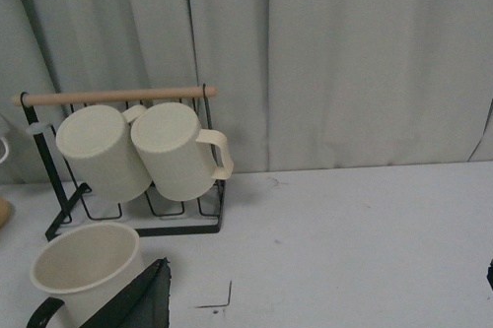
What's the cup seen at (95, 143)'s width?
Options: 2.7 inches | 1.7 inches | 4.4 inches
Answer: 2.7 inches
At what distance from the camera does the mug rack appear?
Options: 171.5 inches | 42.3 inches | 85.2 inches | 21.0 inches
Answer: 21.0 inches
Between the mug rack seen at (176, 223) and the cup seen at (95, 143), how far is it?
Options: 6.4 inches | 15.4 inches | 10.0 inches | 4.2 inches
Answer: 6.4 inches
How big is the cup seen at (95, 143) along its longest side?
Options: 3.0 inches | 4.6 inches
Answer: 4.6 inches
